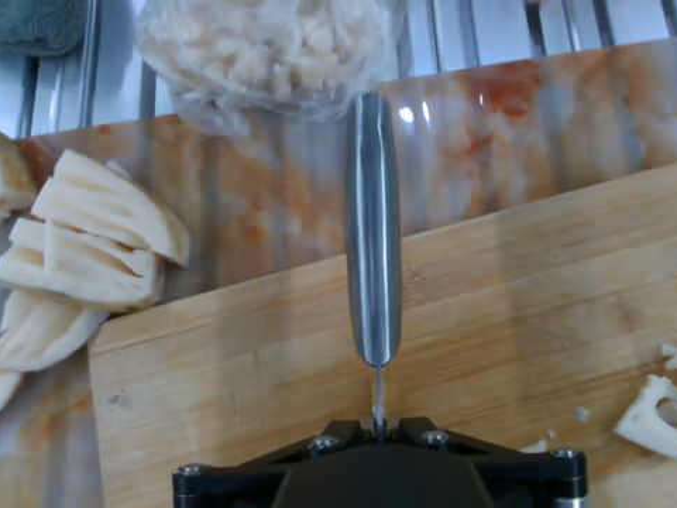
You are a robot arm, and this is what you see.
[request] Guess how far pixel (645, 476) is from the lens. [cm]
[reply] 27.5 centimetres.
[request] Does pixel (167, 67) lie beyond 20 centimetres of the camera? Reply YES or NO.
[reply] YES.
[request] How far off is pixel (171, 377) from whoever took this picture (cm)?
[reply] 32.9 centimetres.
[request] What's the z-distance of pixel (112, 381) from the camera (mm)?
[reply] 334 millimetres.
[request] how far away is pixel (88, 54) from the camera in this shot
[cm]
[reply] 43.2 centimetres.
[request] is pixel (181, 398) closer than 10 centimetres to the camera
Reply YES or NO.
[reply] NO.
